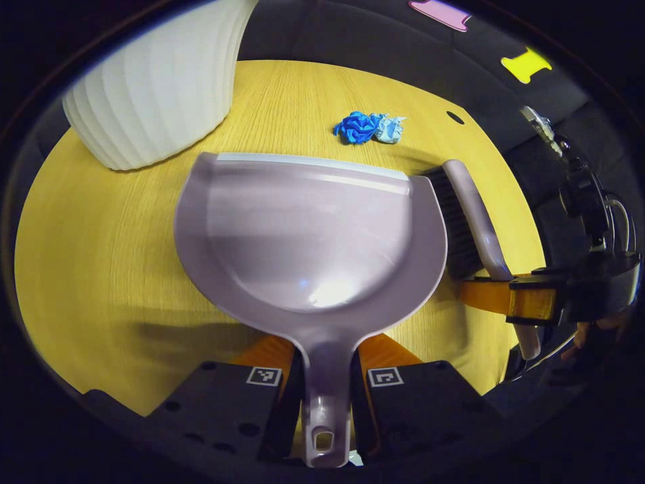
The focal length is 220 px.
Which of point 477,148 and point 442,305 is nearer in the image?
point 442,305

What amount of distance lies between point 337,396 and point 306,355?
3.5 cm

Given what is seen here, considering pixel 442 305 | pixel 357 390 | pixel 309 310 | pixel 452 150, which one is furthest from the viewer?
pixel 452 150

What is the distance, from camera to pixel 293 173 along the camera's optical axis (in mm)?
175

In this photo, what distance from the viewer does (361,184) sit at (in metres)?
0.187

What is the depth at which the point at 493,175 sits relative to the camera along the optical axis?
326mm

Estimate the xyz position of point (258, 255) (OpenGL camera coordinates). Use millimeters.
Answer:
(-50, -11, -161)

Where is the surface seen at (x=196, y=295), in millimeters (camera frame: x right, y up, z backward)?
(-105, -50, -151)

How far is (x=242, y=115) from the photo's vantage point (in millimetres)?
223

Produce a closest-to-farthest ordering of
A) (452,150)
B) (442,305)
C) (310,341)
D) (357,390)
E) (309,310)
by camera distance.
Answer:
(357,390)
(310,341)
(309,310)
(442,305)
(452,150)

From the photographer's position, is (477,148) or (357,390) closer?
(357,390)

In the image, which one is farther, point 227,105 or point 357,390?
point 227,105

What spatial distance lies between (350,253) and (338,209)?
0.144 ft

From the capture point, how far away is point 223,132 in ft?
0.684

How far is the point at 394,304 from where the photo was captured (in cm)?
14.2

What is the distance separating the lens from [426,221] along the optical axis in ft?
0.565

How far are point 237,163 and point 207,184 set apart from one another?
34 millimetres

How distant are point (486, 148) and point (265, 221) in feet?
1.772

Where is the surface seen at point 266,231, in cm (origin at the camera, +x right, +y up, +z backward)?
(-4.5, 1.0, -16.7)

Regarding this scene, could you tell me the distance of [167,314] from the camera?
139 millimetres

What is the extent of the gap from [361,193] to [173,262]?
182mm

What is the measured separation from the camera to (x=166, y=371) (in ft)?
0.390

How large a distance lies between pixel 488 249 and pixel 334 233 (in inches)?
5.94
